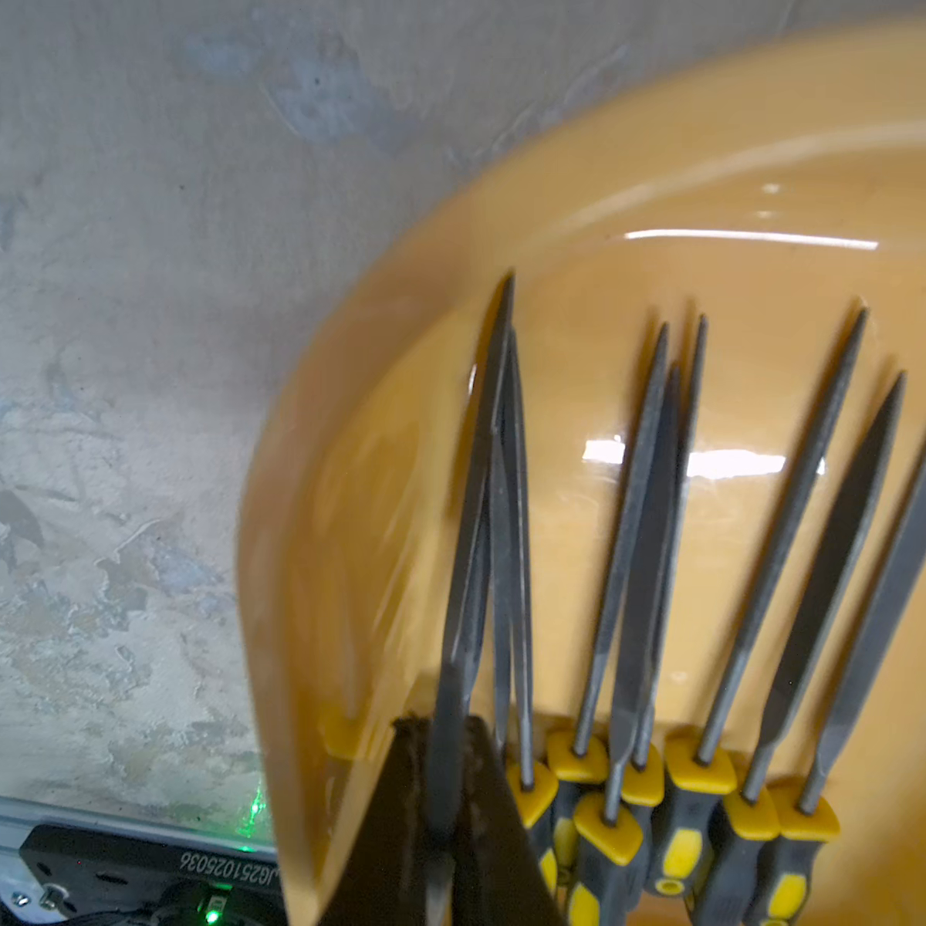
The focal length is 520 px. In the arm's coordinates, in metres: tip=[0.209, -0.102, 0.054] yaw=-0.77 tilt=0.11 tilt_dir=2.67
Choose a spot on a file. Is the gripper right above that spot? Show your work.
File: at (481, 495)
Spot straight below the gripper: (466, 604)
Gap right in the picture ~ 0.003 m
Gap up in the picture ~ 0.029 m
Picture right, in the arm's axes = (cos(yaw), sin(yaw)) = (cos(-0.77), sin(-0.77)) = (0.718, -0.696)
Picture up, in the arm's axes = (-sin(yaw), cos(yaw)) = (0.696, 0.718)
Move = gap right * picture right + gap up * picture up = 0.003 * (0.718, -0.696) + 0.029 * (0.696, 0.718) = (0.022, 0.019) m
Goal = tip + move = (0.209, -0.102) + (0.022, 0.019) = (0.231, -0.083) m
Length of the move = sqrt(0.022**2 + 0.019**2) = 0.029 m
Lined up (within 0.02 m)? 0.029 >= 0.02, so no
